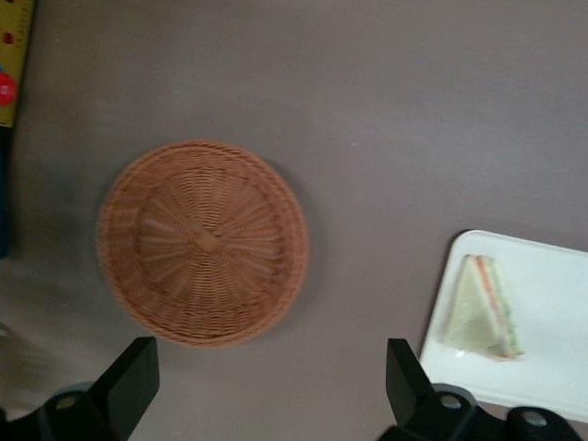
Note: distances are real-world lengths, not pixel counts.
**Question:** I want to know how far point (162, 221) is from point (378, 406).
**Answer:** roughly 44.5 centimetres

**Question:** I want to know how far point (183, 241) is from point (555, 106).
**Answer:** roughly 56.6 centimetres

**Question:** I want to know how far point (414, 144) is from point (328, 267).
**Answer:** roughly 22.0 centimetres

**Question:** What's the camera's distance to point (414, 144)?
**Answer:** roughly 55.2 centimetres

**Question:** Along the viewing direction, how far away is point (162, 221)?
**Answer:** roughly 58.3 centimetres

**Question:** Estimate the distance between the camera and point (328, 267).
**Answer:** roughly 58.8 centimetres

**Question:** Roughly how much farther back than point (555, 106) is point (378, 406)?
**Answer:** roughly 8.7 centimetres

